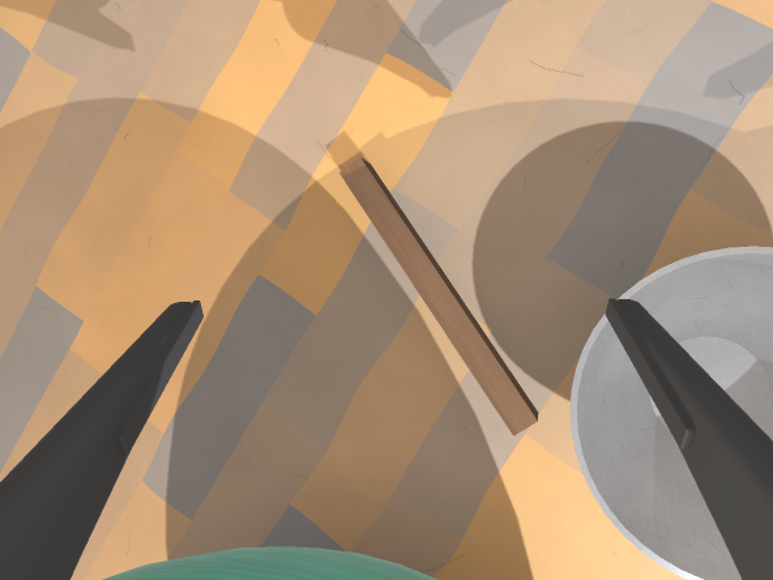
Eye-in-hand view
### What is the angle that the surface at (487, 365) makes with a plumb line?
~90 degrees.

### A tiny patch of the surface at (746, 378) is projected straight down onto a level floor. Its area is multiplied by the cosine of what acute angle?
~0 degrees.

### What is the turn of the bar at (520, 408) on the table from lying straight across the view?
~56 degrees.

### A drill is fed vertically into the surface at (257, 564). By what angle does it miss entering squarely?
~77 degrees.

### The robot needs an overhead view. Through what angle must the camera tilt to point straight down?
~16 degrees.

